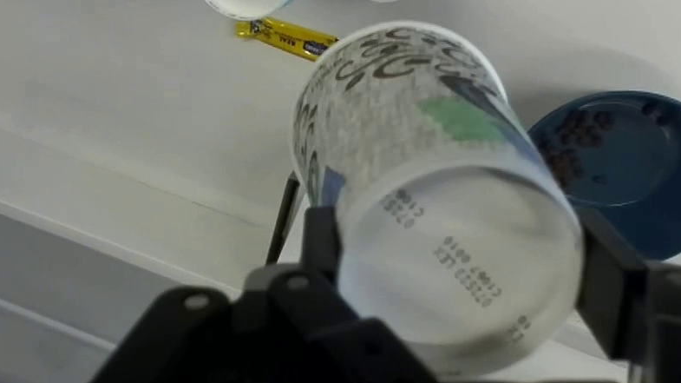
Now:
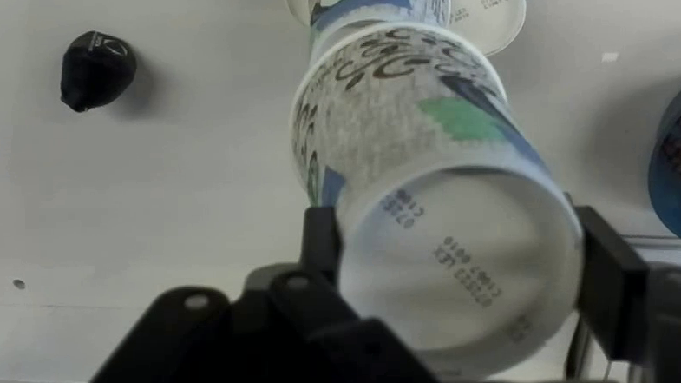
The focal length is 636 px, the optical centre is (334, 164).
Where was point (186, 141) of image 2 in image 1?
[129, 5]
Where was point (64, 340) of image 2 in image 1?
out of view
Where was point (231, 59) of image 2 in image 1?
out of view
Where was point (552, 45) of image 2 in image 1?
[469, 24]
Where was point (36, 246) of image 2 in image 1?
out of view
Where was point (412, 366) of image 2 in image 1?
on the gripper
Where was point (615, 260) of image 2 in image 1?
on the gripper
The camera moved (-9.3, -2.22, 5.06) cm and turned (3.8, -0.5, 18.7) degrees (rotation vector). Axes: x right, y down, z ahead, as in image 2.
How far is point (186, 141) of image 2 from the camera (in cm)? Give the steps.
Same point in image 1: (129, 5)
Lens distortion: small
With the camera's turn undone = (129, 5) rotated by (-3.8, 0.5, -18.7) degrees = (104, 121)
Shift in x = 104 - 186 = -82 px
Pixels from centre = 104 - 334 = -230 px
Depth = (focal length * move right - pixels from centre * move ahead) / shift = (636 * (-9.3) - (-230) * 5.06) / (-82) = (-5914.8 - (-1163.8)) / (-82) = -4751 / (-82) = 57.9 cm
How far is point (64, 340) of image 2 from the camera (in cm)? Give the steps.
Same point in image 1: out of view, so can't triangulate
Depth by eye ≈ 67.1 cm
